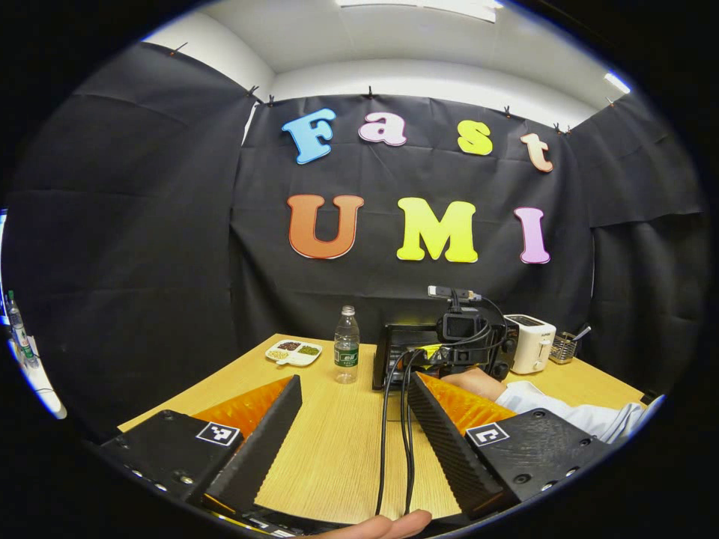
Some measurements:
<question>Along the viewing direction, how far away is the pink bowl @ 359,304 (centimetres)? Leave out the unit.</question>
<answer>Not in this picture.</answer>
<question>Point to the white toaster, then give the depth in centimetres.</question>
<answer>532,343, 46.5cm</answer>
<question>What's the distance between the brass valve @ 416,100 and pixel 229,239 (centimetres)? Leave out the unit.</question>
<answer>Brass valve not visible.</answer>
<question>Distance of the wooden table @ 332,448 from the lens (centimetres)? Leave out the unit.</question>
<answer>27.6</answer>
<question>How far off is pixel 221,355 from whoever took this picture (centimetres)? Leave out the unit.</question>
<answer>79.9</answer>
